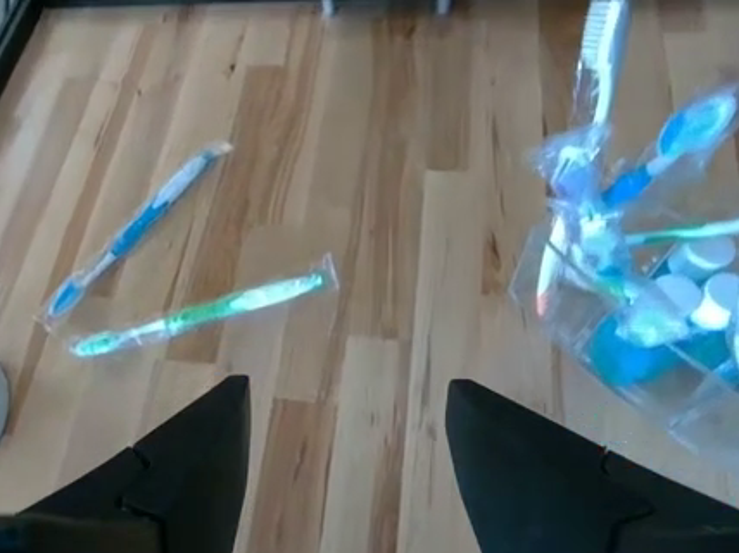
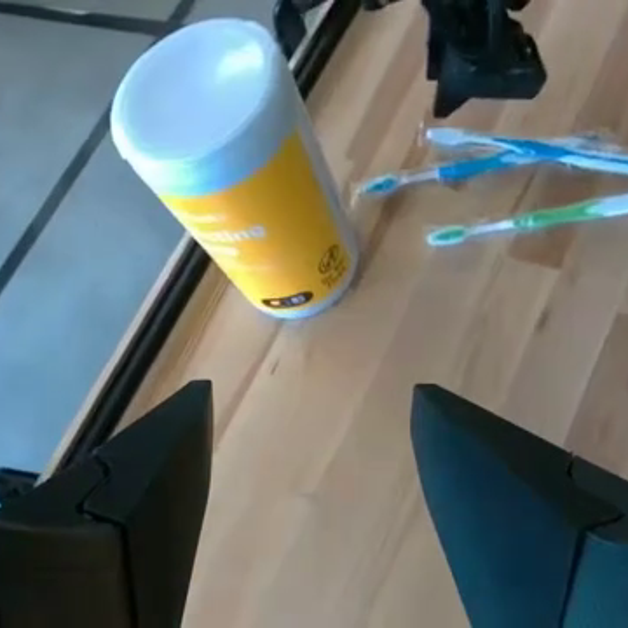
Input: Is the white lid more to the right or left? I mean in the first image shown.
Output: right
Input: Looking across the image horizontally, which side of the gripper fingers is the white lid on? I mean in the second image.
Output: left
